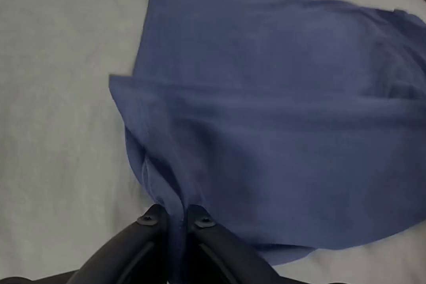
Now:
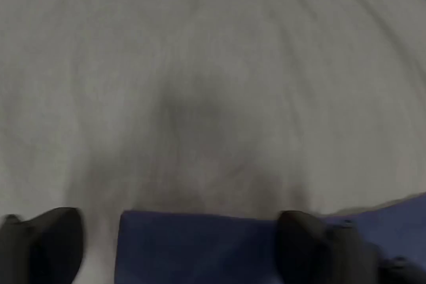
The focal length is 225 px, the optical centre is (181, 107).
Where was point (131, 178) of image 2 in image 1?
[140, 19]
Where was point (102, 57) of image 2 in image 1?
out of view
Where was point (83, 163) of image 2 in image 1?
[116, 17]
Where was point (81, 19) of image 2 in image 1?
out of view
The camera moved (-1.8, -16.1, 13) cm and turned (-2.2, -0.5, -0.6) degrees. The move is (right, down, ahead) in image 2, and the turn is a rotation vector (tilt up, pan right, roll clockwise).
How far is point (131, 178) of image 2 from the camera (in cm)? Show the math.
Same point in image 1: (140, 19)
Lens distortion: too large to triangulate
Depth ≈ 12.7 cm
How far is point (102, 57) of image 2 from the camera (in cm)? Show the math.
Same point in image 1: out of view, so can't triangulate
Depth ≈ 18.2 cm
